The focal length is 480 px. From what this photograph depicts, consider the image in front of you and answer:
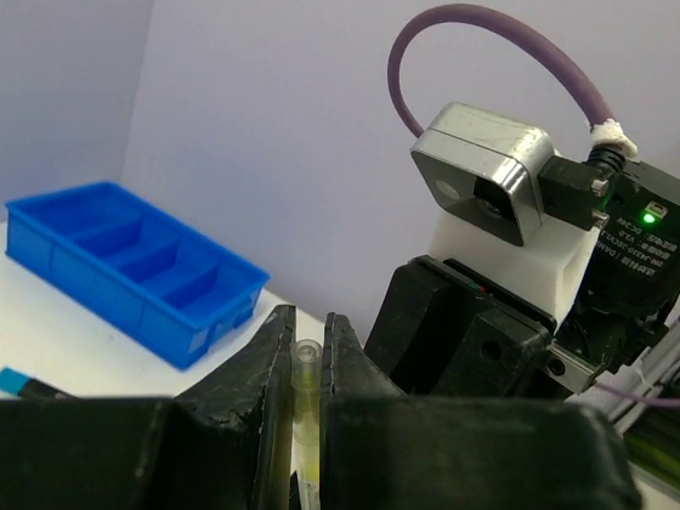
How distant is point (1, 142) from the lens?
0.68 metres

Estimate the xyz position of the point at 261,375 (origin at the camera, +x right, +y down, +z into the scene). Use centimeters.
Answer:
(-1.5, 2.3, 9.1)

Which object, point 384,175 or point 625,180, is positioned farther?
point 384,175

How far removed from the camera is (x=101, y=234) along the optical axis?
73.2 cm

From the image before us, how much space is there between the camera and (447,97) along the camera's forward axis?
713 millimetres

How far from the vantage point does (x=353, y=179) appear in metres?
0.80

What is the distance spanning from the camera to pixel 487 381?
153mm

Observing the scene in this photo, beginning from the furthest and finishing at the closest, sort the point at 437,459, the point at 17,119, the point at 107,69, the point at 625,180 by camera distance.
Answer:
the point at 107,69, the point at 17,119, the point at 625,180, the point at 437,459

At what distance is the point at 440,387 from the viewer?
16.5cm

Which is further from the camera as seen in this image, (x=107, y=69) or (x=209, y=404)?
(x=107, y=69)

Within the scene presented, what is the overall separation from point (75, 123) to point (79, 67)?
0.09 m

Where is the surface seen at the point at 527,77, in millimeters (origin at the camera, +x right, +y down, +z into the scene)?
(261, -247, 671)

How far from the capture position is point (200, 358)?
659 mm

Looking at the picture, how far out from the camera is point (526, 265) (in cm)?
16.5

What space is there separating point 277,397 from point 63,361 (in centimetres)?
59.5

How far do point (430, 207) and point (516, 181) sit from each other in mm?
639

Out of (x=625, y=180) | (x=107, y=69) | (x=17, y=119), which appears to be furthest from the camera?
(x=107, y=69)

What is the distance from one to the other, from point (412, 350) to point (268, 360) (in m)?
0.09

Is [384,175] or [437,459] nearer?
[437,459]

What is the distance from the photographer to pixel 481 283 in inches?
7.06

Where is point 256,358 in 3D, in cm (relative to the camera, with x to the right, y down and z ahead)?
(-1.8, 2.2, 10.1)

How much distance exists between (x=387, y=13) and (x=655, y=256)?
24.46 inches

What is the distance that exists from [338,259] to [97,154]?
48.2 centimetres
